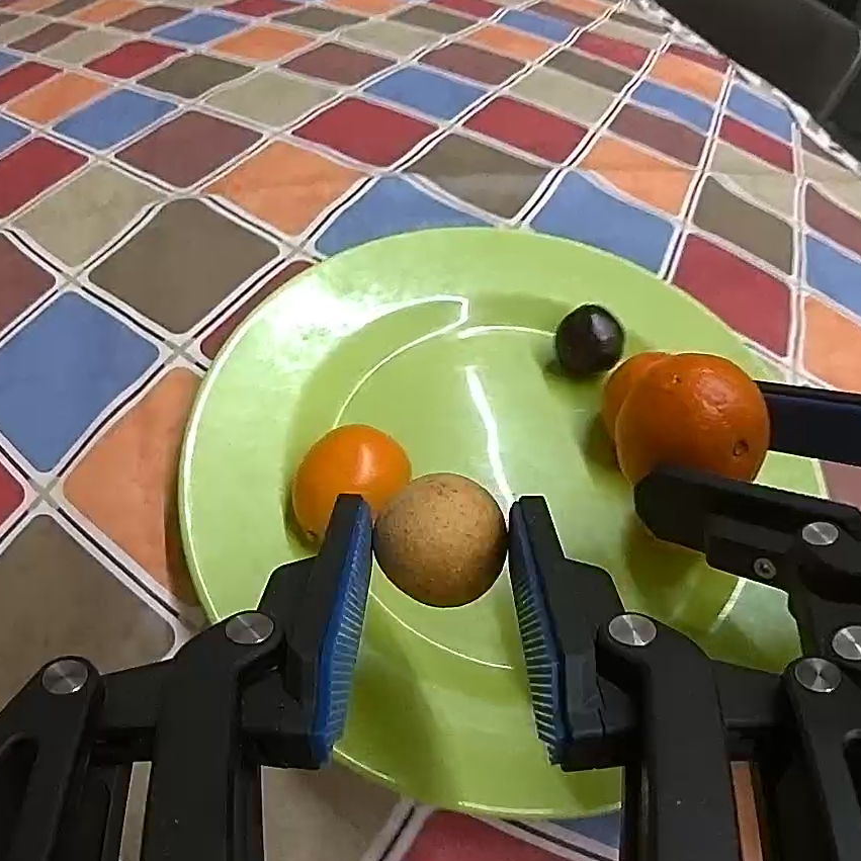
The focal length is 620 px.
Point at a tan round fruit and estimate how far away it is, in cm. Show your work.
Position in the image: (443, 533)
Endpoints: (389, 503), (497, 575)
Apparent span = √((497 - 389)² + (575 - 503)²) = 130 px
Actual span ≈ 2.6 cm
Depth = focal length × actual span / apparent span = 620 × 2.6 / 130 = 12.4 cm
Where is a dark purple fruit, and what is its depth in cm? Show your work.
Position in the image: (589, 341)
Endpoints: (555, 345), (624, 334)
Apparent span = √((624 - 555)² + (345 - 334)²) = 70 px
Actual span ≈ 2.6 cm
Depth = focal length × actual span / apparent span = 620 × 2.6 / 70 = 23.0 cm
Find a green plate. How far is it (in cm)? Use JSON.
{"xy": [421, 337], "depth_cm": 23.5}
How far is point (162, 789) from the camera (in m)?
0.050
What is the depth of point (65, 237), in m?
0.261
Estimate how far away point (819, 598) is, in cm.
8.5
